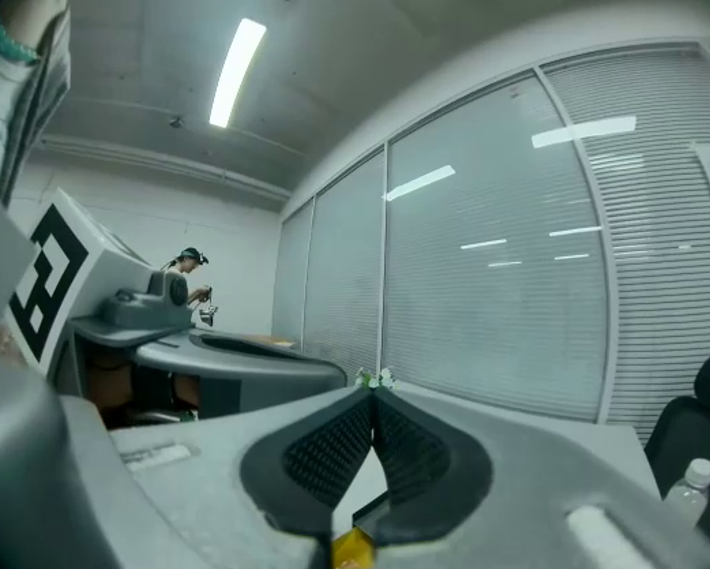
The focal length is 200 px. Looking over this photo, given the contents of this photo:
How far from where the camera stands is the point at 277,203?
3391 millimetres

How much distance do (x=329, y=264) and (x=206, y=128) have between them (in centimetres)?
294.0

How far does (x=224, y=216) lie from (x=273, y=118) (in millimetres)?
1641

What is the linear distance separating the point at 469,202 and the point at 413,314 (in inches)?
26.27

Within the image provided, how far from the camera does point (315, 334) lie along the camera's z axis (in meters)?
1.952

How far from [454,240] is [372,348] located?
837 mm

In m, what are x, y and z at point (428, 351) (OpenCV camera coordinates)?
(0.379, 0.350, 0.998)

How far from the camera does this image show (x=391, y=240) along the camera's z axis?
1310 millimetres

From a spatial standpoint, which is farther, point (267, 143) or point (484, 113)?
point (267, 143)

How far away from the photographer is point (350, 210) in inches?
68.49

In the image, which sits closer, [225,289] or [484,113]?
[484,113]

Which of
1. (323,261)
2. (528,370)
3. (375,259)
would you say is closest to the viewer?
(528,370)

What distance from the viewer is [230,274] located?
288.0 cm

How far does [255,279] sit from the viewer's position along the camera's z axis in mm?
3073

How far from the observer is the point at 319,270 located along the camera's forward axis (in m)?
2.035

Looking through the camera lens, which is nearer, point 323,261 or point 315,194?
point 323,261

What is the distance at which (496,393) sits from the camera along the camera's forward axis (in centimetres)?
69.4

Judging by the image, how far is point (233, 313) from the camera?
284.3cm

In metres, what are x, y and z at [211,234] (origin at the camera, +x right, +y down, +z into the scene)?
(-2.168, -0.755, 2.773)

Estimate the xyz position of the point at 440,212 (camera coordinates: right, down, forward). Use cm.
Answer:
(46.8, -40.2, 103.9)

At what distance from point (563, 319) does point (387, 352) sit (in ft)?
3.060

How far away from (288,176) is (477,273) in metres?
3.573

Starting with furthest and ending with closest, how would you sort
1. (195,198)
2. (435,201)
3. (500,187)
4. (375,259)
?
(195,198), (375,259), (435,201), (500,187)
